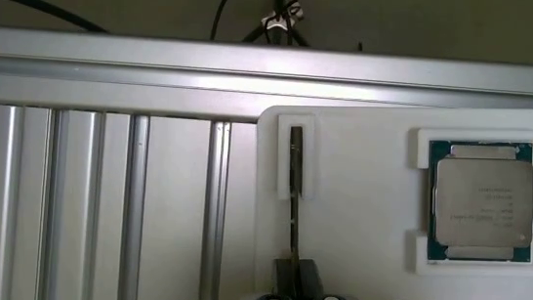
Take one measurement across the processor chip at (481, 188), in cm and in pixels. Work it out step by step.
Physical size: about 5.1 cm
Opposite edges: (480, 259), (482, 143)
Size in the image = sqrt((482 - 480)^2 + (259 - 143)^2) = 116 px
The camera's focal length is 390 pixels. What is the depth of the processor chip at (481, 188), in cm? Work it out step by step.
Depth = focal length * physical size / size in the image = 390 * 5.1 / 116 = 17.1 cm
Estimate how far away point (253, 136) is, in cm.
18.7
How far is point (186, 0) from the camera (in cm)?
106.0
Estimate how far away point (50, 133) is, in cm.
18.8
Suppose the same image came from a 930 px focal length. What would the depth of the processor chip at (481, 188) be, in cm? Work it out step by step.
Depth = focal length * physical size / size in the image = 930 * 5.1 / 116 = 40.9 cm
